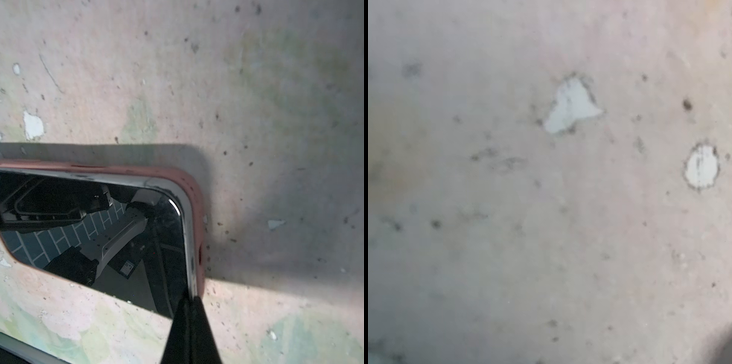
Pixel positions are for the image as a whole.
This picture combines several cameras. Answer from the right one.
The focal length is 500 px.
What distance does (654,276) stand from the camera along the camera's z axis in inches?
3.24

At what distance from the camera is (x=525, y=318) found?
78 mm

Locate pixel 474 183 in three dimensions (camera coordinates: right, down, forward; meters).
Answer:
(-0.009, 0.001, 0.077)

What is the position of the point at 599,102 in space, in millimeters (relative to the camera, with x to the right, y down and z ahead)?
(8, -11, 80)

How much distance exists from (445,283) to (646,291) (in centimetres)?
2.9

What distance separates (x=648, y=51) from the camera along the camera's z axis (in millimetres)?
82

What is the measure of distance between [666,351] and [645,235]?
19 millimetres

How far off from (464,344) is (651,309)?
0.028 meters

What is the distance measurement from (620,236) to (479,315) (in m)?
0.023

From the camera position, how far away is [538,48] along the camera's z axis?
0.078 meters

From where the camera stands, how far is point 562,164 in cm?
7.9

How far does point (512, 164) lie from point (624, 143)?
0.017 m

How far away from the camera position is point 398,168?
0.245 feet

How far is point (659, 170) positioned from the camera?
0.270ft

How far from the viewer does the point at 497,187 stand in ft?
0.253

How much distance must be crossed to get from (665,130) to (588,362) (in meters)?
0.037

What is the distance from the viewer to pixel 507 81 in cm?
7.7

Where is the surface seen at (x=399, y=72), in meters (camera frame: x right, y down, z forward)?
(-0.016, -0.012, 0.075)
